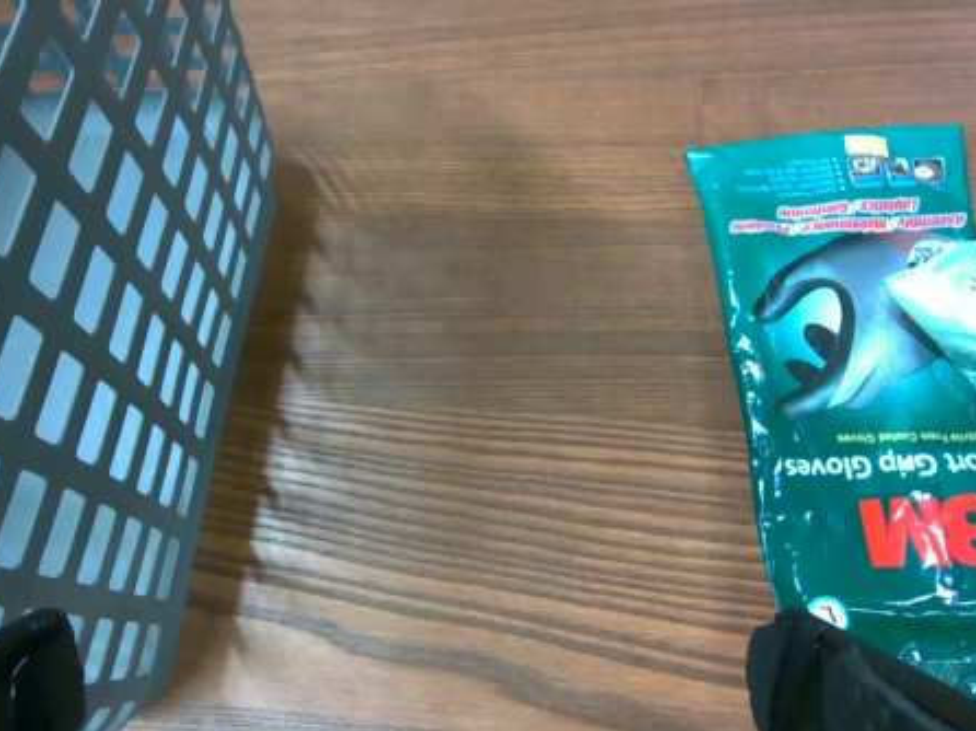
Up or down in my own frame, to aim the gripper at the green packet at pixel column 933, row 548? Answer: down
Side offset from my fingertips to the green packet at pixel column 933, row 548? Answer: right: 21.7 centimeters
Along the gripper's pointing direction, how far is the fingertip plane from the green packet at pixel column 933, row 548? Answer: 17.1 centimeters
